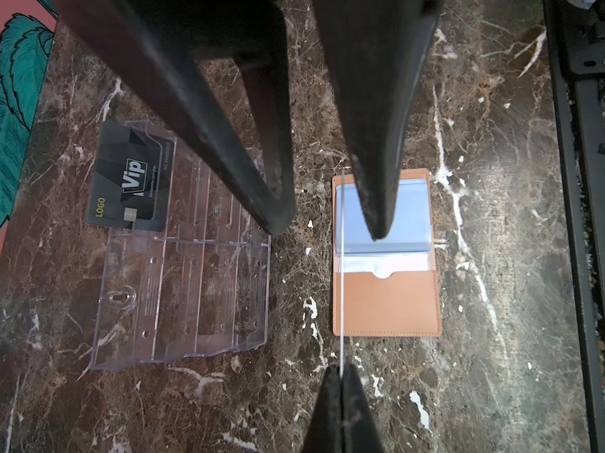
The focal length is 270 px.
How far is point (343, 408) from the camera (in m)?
0.073
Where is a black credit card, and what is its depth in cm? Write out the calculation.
Location: (128, 202)
Edge pixels: (124, 227), (141, 131)
Apparent size = √((141 - 124)² + (227 - 131)²) = 97 px
Real size ≈ 8.6 cm
Depth = focal length × real size / apparent size = 270 × 8.6 / 97 = 23.9 cm
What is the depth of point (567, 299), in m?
0.243
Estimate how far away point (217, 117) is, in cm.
7.7
